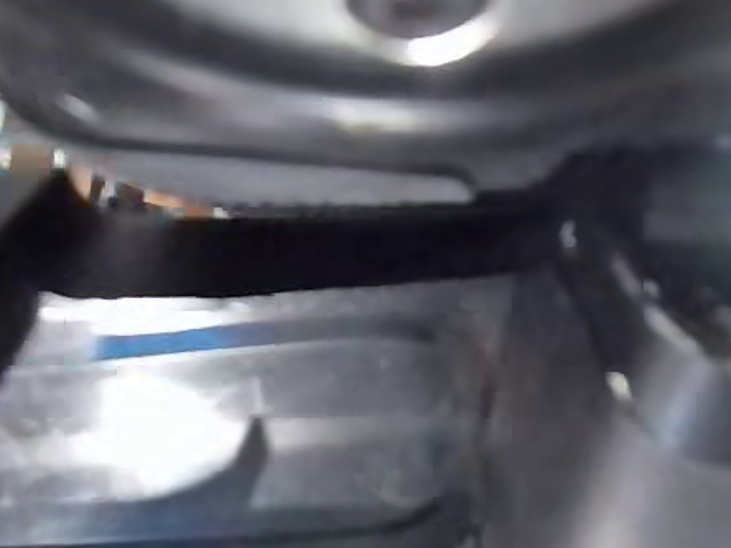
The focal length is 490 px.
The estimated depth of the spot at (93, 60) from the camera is 51 millimeters.
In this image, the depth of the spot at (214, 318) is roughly 78 millimeters.
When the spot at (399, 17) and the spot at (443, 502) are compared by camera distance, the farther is the spot at (443, 502).
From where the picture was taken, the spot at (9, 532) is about 89 millimeters away.
